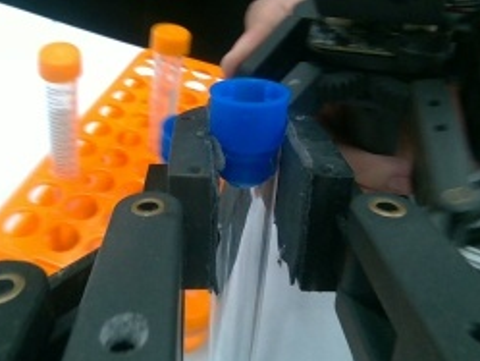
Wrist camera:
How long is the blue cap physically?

2.7 centimeters

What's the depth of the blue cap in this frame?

9.1 centimeters

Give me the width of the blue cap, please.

1.6 centimeters

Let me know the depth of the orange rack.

23.4 centimeters

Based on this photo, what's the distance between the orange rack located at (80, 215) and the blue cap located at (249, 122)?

17.0 centimeters

